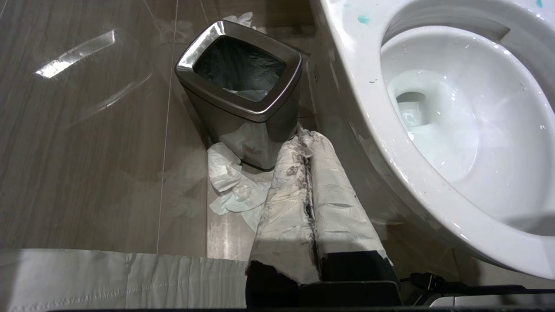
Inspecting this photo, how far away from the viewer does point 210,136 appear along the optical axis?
0.76m

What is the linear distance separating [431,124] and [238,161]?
0.46 meters

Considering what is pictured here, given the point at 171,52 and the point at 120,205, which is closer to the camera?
the point at 120,205

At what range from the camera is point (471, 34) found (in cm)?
49.5

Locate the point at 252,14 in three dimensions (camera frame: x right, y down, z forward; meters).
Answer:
(-0.083, -0.470, 0.925)

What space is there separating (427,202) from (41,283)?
1.084ft

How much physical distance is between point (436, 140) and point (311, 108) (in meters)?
0.39

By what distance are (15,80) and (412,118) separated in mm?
617

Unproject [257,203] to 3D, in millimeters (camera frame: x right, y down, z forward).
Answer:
(-51, 116, 724)

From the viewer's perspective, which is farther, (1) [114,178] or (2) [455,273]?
(2) [455,273]

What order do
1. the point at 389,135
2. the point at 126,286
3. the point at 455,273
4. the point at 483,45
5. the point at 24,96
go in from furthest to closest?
the point at 455,273, the point at 483,45, the point at 389,135, the point at 24,96, the point at 126,286

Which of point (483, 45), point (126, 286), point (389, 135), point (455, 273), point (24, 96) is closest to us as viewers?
point (126, 286)

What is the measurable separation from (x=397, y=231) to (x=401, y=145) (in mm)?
433

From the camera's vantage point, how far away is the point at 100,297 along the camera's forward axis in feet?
0.50

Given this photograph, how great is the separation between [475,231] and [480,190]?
18.8 centimetres

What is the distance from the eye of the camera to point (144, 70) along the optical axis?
45.2cm

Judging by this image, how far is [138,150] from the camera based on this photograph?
1.354 feet

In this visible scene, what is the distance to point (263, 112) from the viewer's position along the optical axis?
1.654 feet

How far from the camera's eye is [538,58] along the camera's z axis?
445 mm

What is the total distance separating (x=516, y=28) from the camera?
1.486 feet

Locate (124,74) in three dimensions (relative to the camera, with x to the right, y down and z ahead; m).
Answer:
(-0.212, -0.115, 0.391)

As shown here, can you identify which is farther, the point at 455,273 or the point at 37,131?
the point at 455,273

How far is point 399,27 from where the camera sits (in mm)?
465
